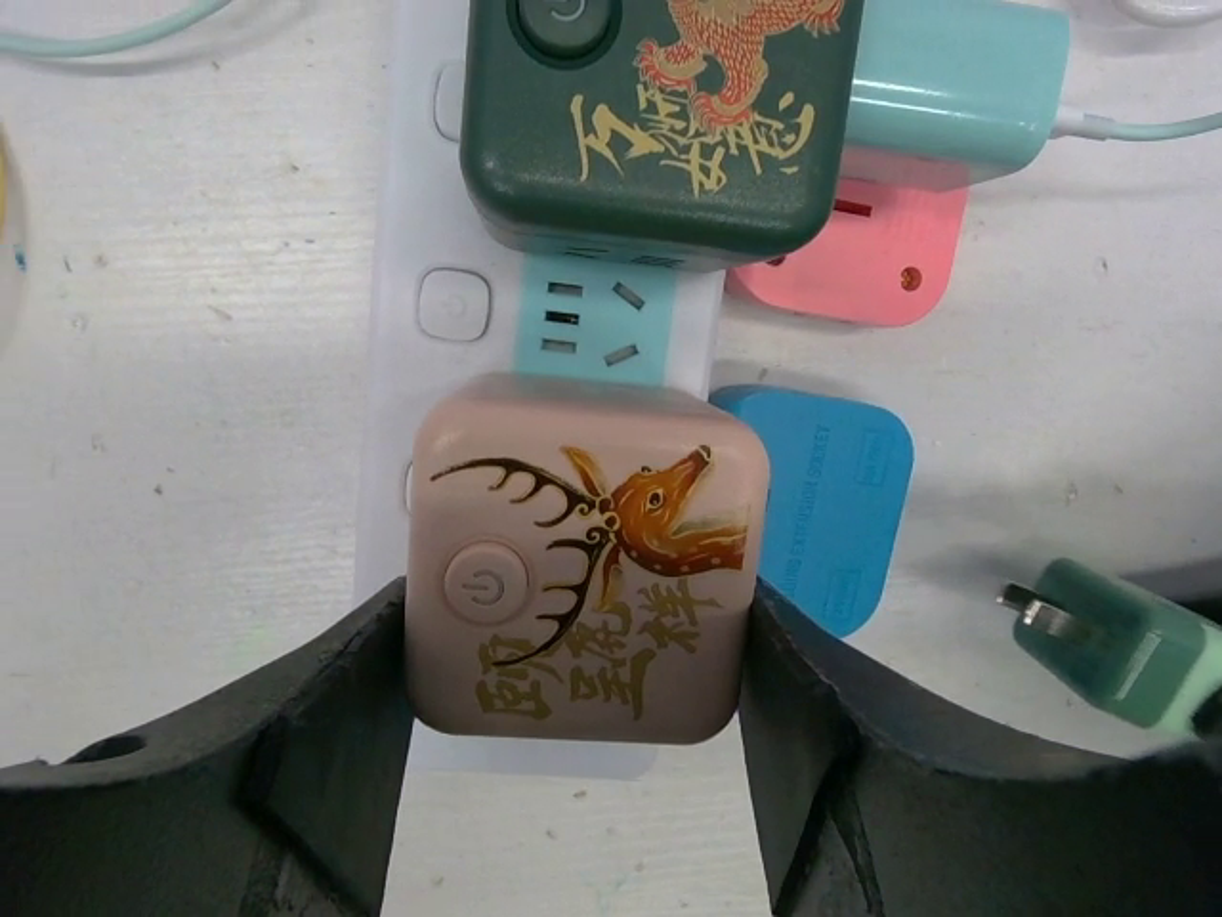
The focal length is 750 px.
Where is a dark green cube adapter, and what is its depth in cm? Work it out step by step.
Location: (659, 115)
Edges: (463, 135), (844, 135)
Size in pixels = 844 - 463 = 381 px
True size: about 5.5 cm
Distance = focal length * true size / size in pixels = 750 * 5.5 / 381 = 10.8 cm
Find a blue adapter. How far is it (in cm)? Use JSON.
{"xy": [821, 488], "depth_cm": 18.0}
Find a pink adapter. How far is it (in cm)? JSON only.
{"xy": [860, 258], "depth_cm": 17.7}
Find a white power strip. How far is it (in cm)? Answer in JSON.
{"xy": [459, 306], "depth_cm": 15.7}
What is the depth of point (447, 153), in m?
0.155
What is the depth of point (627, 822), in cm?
22.3
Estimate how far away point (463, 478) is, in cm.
10.9
